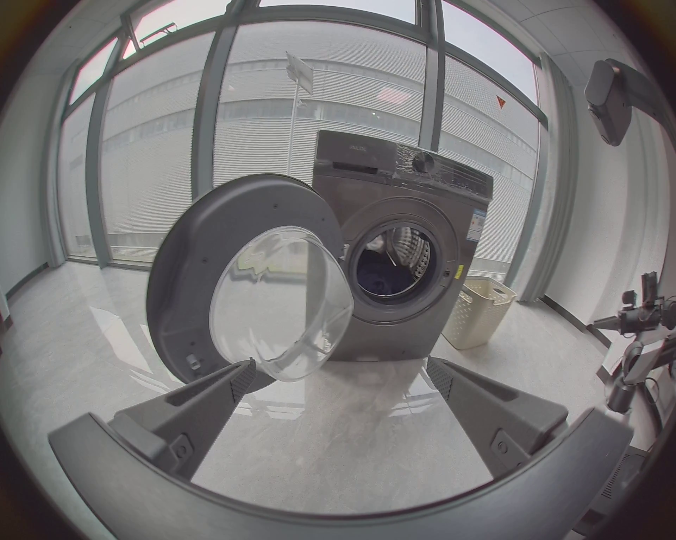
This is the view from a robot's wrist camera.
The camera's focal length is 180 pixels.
Prompt: Answer this for the image: the spot at 487,232 closer to the camera than the spot at 358,310?
Response: no

Prompt: The spot at 325,166 vs the spot at 438,418: is the first one nearer the camera?
Response: yes

Prompt: What's the camera's distance to the spot at 396,430?
Response: 18.9 inches

Prompt: The spot at 504,250 or the spot at 454,181, farther from camera?
Response: the spot at 504,250

Prompt: Please compute the straight-line distance between the spot at 487,232 and the spot at 454,181.
Response: 54.4 inches

Prompt: Can you estimate how far the spot at 438,418 is from the spot at 358,310?
Response: 20.9 inches

Prompt: How far off is the spot at 396,430 from the spot at 325,166?
Response: 33.7 inches

